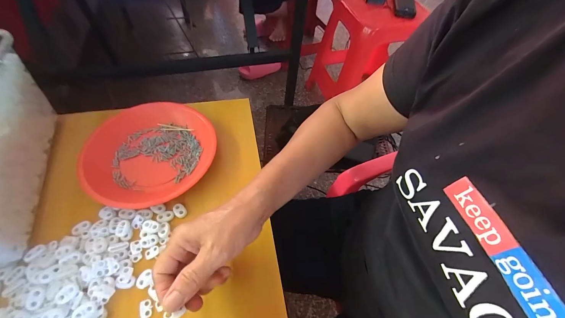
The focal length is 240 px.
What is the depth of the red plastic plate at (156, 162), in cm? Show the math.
Edges: (78, 157), (214, 157)
Real size ≈ 21.6 cm
Size in the image = 214 − 78 = 136 px
Depth = focal length × real size ÷ size in the image = 240 × 21.6 ÷ 136 = 38.1 cm
